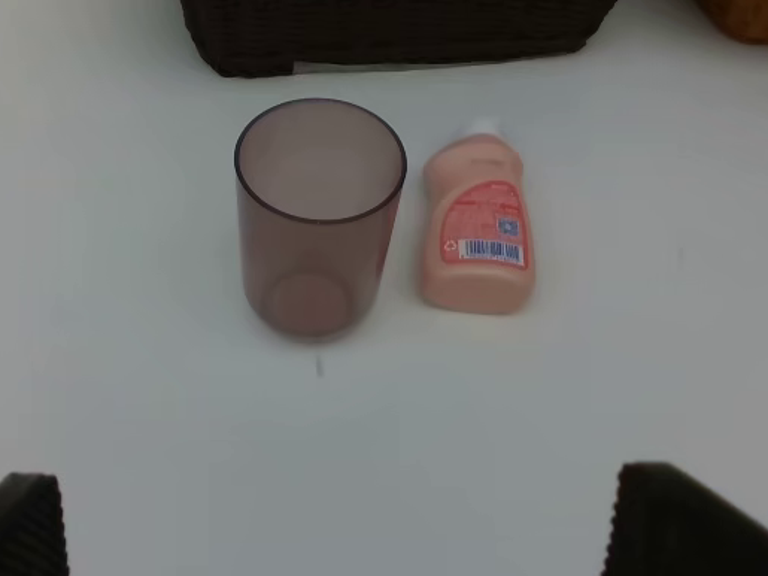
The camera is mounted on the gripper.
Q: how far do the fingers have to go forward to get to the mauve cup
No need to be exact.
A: 26 cm.
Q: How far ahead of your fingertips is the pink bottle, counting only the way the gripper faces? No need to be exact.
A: 28 cm.
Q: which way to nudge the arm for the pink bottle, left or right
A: Right.
